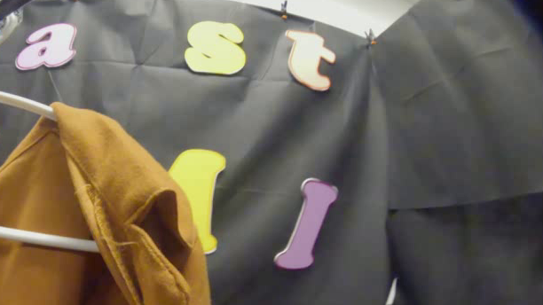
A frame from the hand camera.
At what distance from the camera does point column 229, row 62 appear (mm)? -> Roughly 877 millimetres
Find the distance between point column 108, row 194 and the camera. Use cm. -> Roughly 11.8 centimetres
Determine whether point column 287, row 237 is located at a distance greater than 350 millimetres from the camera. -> Yes
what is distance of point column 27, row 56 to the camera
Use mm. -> Roughly 616 millimetres
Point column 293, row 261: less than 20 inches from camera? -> No
